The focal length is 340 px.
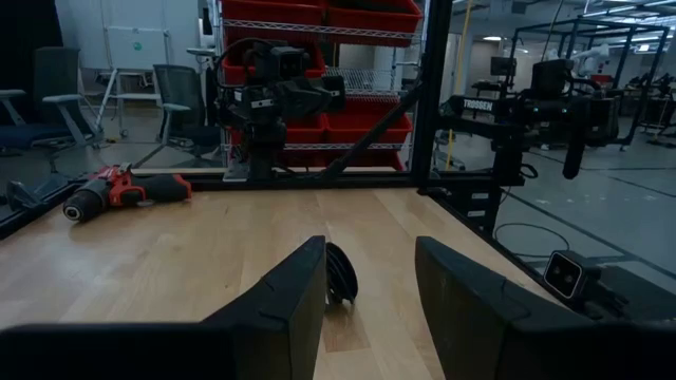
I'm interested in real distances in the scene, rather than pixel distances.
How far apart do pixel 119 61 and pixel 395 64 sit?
383.3cm

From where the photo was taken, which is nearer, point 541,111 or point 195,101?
point 541,111

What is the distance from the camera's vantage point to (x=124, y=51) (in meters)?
4.265

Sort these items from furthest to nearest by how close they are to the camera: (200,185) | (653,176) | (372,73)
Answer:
(653,176), (372,73), (200,185)

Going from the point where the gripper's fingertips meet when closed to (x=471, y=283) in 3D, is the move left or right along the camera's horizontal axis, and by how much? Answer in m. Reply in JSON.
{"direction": "right", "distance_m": 0.018}

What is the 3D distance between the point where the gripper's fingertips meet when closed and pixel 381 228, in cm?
47.2

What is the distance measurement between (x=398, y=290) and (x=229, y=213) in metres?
0.340

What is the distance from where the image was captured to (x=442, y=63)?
2.339 ft

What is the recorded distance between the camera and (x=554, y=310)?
6.2cm

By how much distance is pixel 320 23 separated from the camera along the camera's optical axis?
1.879 metres

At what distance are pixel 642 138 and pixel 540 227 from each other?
14.623 feet

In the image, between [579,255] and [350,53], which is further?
[350,53]

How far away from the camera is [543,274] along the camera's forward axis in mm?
441

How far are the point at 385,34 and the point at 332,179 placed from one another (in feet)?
5.034

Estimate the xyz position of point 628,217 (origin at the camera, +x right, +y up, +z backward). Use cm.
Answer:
(231.6, -20.2, -271.2)

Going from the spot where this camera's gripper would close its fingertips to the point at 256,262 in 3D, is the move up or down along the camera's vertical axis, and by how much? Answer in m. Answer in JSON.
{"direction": "down", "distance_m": 0.075}

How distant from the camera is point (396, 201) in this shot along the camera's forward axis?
2.328ft

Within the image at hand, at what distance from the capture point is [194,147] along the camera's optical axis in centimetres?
302.6

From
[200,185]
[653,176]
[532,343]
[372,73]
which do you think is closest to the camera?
[532,343]

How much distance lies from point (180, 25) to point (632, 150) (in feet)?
22.328

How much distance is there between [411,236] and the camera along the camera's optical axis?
554 mm

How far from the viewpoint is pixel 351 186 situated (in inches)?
30.35

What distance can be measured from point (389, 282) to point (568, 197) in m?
3.355

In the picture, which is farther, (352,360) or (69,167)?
(69,167)

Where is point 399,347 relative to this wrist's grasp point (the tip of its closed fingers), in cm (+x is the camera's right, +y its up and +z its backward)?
(4.7, -12.9, -21.5)

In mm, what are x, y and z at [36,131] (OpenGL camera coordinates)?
(-2164, 437, -2407)

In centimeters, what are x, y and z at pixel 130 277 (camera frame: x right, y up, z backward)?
(-25.6, -10.3, -41.3)
